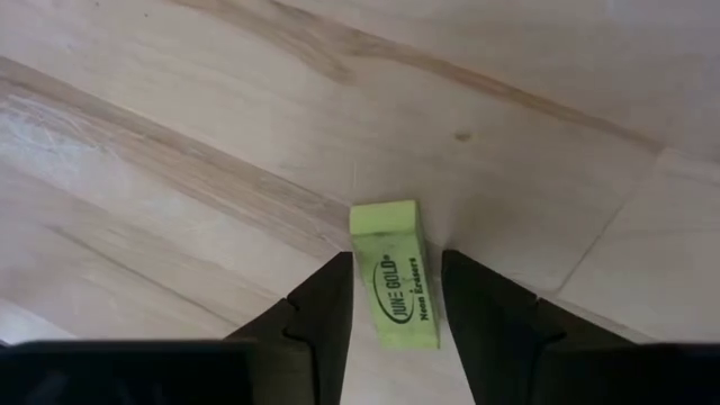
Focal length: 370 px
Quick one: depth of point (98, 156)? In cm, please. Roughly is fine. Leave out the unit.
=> 13
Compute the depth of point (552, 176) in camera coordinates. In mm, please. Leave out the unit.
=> 84
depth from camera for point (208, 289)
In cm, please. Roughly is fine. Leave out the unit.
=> 14
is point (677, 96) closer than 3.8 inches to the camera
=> yes
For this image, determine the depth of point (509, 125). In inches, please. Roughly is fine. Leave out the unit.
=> 3
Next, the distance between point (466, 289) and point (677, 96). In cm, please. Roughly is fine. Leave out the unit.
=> 6
